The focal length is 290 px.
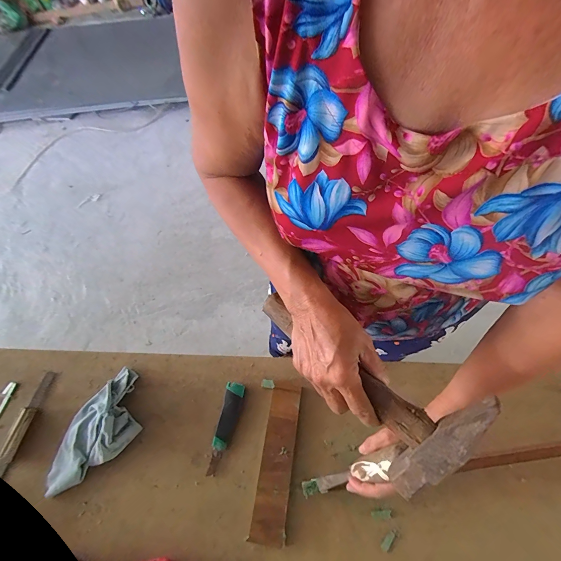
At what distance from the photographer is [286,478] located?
532 millimetres

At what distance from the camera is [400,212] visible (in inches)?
8.33

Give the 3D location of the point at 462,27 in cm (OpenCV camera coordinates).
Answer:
(8.8, -12.3, 14.3)

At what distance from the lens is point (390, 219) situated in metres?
0.22

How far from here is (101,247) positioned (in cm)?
146.6

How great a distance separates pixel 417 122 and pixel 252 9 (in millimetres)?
116

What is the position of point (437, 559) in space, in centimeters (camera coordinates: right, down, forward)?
(25.0, 44.3, 46.6)

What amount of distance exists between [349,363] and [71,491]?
23.86 inches

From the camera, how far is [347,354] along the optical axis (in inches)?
11.23

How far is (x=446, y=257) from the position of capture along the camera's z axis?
0.22 meters

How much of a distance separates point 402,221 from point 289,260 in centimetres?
13.1

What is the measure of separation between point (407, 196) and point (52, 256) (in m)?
1.70

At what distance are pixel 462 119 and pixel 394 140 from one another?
0.121 feet

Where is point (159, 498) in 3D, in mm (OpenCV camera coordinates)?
(-218, 393, 529)

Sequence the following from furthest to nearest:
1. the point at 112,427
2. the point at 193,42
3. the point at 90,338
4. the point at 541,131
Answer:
the point at 90,338 → the point at 112,427 → the point at 193,42 → the point at 541,131

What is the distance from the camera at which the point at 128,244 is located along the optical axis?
1.48 metres

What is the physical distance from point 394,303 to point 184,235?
1.38m

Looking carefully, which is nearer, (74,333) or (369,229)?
(369,229)

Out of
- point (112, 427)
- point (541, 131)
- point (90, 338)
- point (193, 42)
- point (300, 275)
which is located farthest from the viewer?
point (90, 338)

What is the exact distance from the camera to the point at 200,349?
47.54 inches

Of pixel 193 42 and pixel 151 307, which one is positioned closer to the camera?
pixel 193 42

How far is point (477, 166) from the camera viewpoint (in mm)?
178

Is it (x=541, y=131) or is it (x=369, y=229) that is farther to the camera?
(x=369, y=229)
